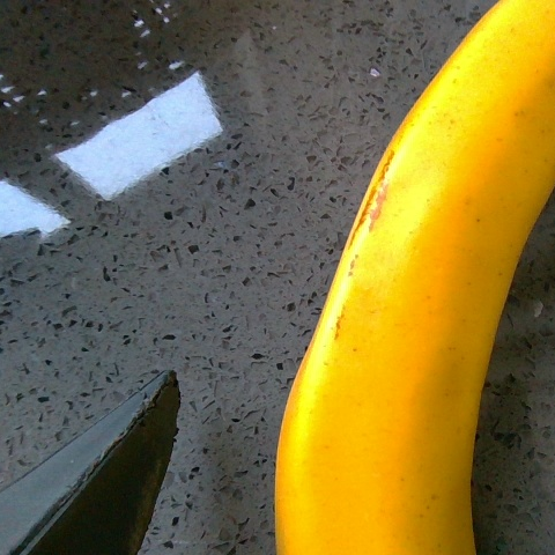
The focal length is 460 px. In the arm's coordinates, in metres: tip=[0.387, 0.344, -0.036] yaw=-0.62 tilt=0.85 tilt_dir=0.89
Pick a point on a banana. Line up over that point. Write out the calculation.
Banana: at (407, 346)
Spot straight below the gripper: (368, 386)
Gap right in the picture: about 0.002 m
Gap up in the picture: about 0.003 m
Picture right, in the arm's axes = (cos(yaw), sin(yaw)) = (cos(-0.62), sin(-0.62)) = (0.814, -0.581)
Picture up, in the arm's axes = (-sin(yaw), cos(yaw)) = (0.581, 0.814)
Move = gap right * picture right + gap up * picture up = 0.002 * (0.814, -0.581) + 0.003 * (0.581, 0.814) = (0.003, 0.001) m
Target = tip + move = (0.387, 0.344) + (0.003, 0.001) = (0.390, 0.345) m
Distance to move = sqrt(0.003^2 + 0.001^2) = 0.003 m
Lined up before moving (within 0.02 m)? 0.003 < 0.02, so yes
